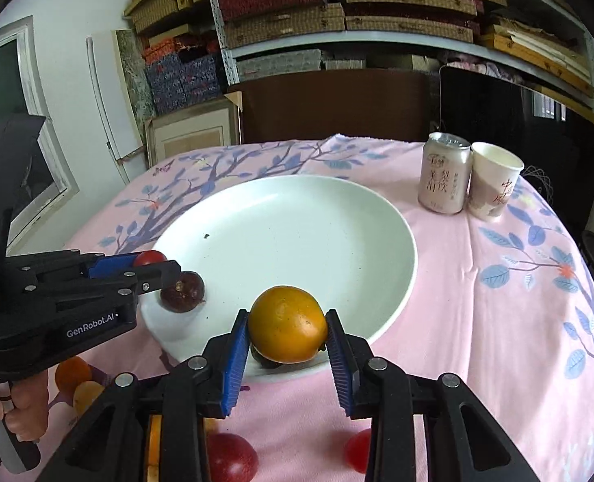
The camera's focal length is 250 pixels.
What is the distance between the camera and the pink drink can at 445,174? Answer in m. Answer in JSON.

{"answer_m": 0.240}

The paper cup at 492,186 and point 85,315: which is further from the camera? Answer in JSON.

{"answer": "paper cup at 492,186"}

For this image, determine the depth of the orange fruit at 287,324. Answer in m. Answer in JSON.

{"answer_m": 0.101}

